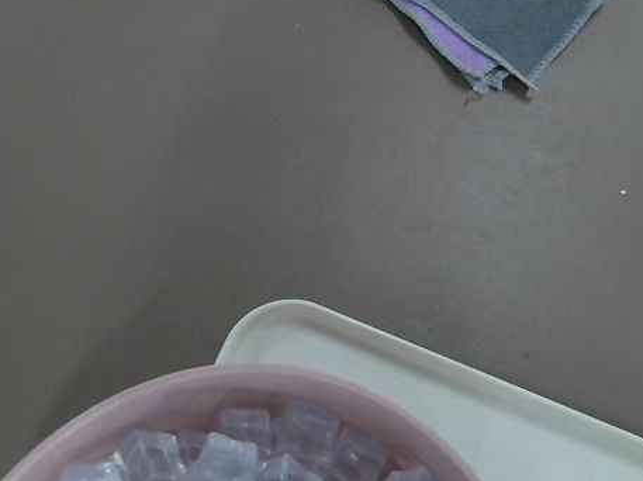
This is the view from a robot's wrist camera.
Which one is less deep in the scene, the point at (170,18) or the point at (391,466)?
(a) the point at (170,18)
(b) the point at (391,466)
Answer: b
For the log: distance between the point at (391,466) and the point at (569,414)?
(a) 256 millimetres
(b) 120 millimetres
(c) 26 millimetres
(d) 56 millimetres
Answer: b
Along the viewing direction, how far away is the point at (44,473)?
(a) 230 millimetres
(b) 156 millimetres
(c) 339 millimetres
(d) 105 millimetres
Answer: a
